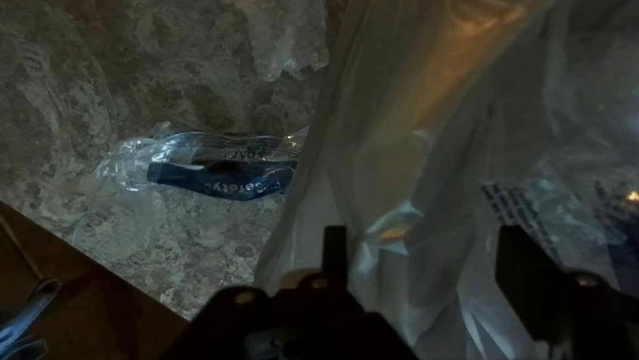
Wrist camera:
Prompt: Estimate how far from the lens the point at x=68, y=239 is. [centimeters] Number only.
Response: 44.1

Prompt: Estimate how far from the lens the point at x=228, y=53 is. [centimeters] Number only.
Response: 38.2

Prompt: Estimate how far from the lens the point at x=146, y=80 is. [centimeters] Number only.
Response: 39.1

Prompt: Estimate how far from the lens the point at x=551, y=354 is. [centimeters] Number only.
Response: 12.6

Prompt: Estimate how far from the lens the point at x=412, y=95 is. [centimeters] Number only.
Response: 12.7

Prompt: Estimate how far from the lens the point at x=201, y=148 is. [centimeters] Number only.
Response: 38.3

